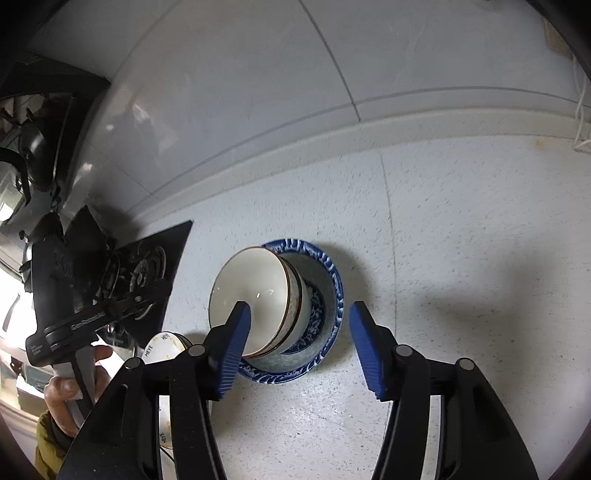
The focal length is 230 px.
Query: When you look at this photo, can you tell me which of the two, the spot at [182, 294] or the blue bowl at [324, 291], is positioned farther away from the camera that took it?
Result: The spot at [182, 294]
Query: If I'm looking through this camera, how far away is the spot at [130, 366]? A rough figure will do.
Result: 64 millimeters
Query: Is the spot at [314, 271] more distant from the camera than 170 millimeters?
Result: Yes
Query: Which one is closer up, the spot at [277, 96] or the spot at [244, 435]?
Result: The spot at [244, 435]
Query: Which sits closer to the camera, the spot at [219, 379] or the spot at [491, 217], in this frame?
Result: The spot at [219, 379]
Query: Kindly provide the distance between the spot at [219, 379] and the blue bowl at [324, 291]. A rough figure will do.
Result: 222 millimeters
